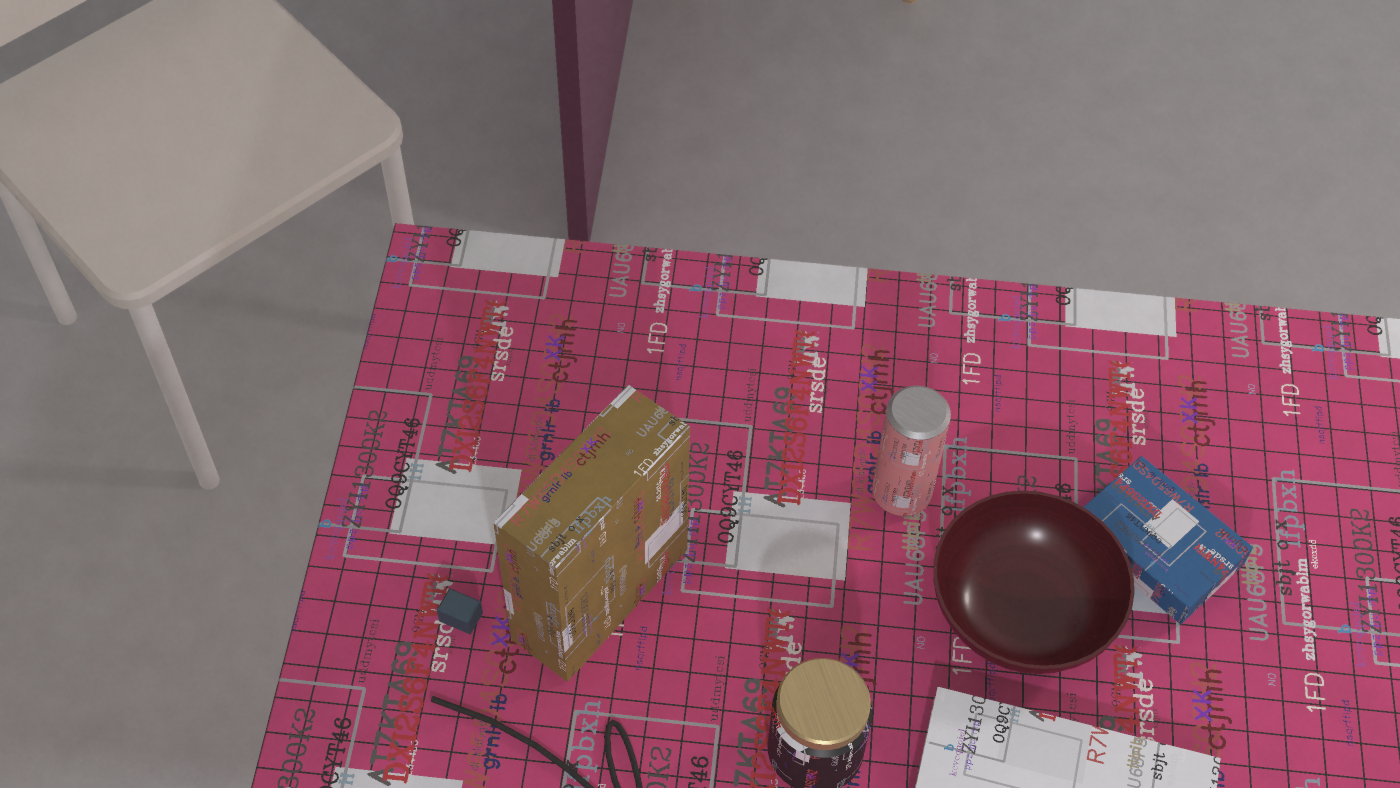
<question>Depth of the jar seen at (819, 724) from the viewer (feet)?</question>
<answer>That's 4.6 ft.</answer>
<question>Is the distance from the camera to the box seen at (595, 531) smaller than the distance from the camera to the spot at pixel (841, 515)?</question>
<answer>yes</answer>
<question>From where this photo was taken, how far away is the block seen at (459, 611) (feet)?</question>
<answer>Close to 5.0 ft.</answer>
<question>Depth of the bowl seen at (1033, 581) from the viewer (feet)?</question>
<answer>Roughly 5.2 ft from the viewpoint.</answer>
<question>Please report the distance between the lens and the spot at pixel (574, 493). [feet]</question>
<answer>4.6 ft, roughly.</answer>
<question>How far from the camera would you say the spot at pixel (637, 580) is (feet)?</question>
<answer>I'd say 5.0 ft.</answer>
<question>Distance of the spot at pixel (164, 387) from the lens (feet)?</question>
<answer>It's about 7.9 ft away.</answer>
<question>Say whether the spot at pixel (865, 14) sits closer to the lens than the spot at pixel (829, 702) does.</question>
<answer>no</answer>
